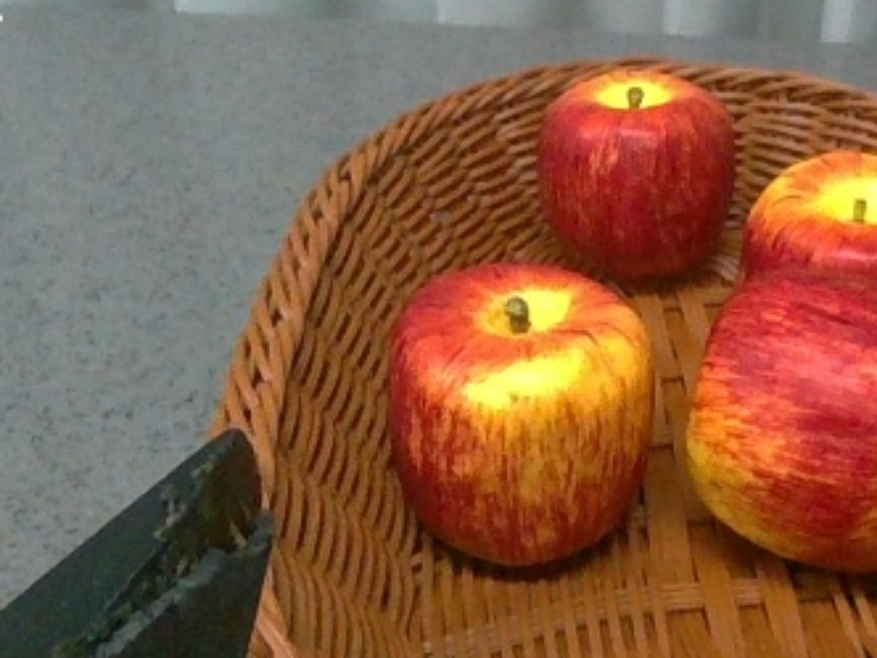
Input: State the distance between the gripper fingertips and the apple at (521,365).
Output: approximately 13.9 centimeters
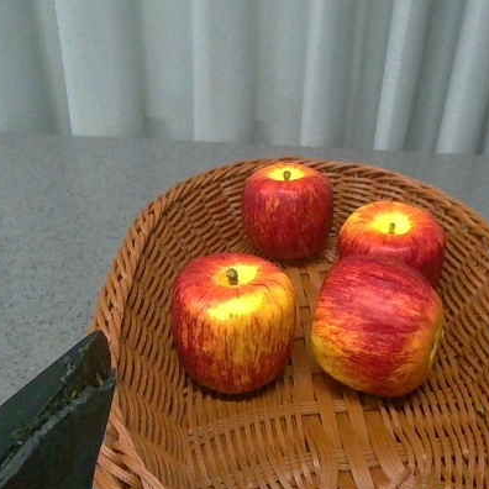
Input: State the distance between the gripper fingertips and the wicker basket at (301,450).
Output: approximately 16.1 centimeters
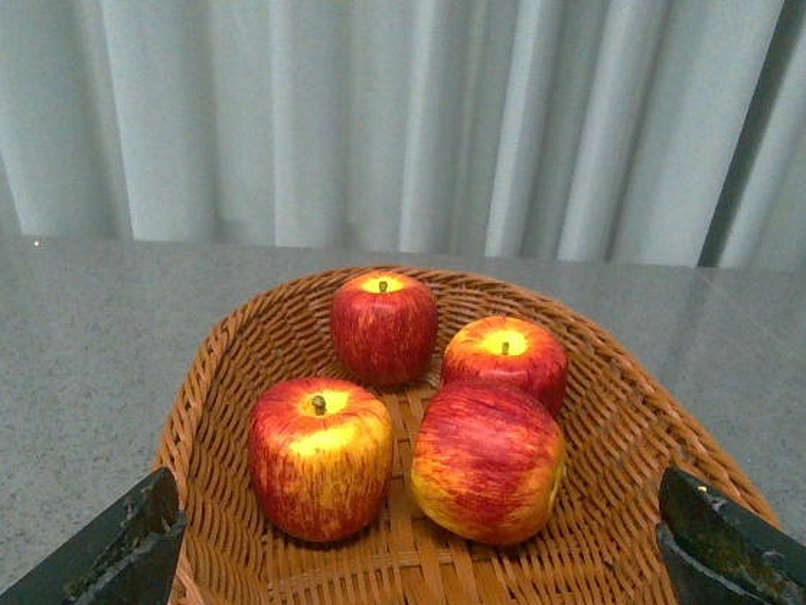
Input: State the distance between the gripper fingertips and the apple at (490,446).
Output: approximately 14.4 centimeters
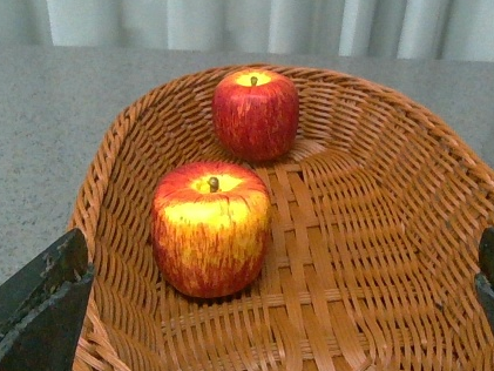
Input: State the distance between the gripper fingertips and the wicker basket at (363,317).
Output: approximately 18.0 centimeters
